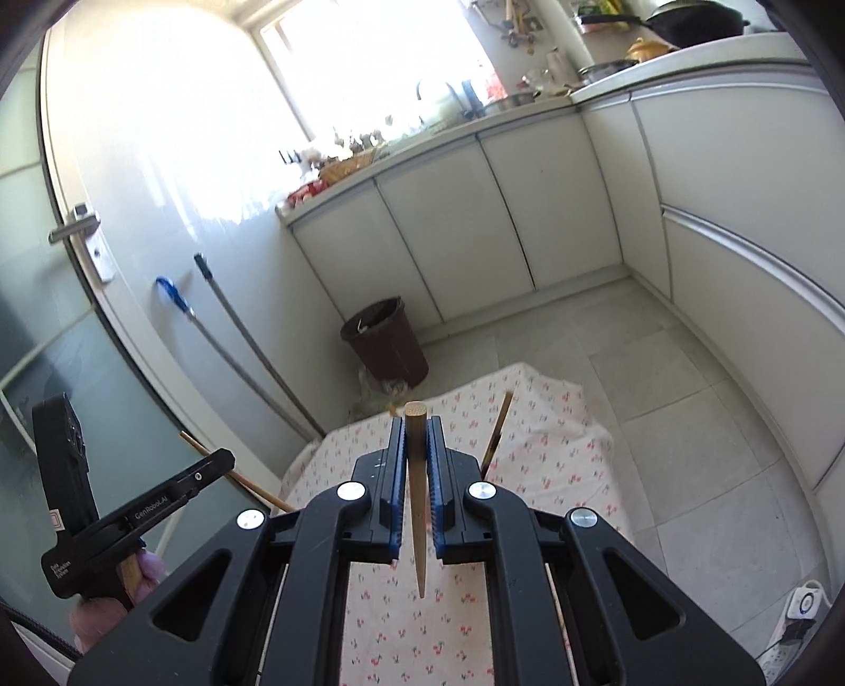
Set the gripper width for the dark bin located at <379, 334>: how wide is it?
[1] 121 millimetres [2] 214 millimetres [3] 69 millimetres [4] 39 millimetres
[2] 214 millimetres
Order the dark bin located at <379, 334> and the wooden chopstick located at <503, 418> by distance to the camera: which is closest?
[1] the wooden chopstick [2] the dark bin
[1] the wooden chopstick
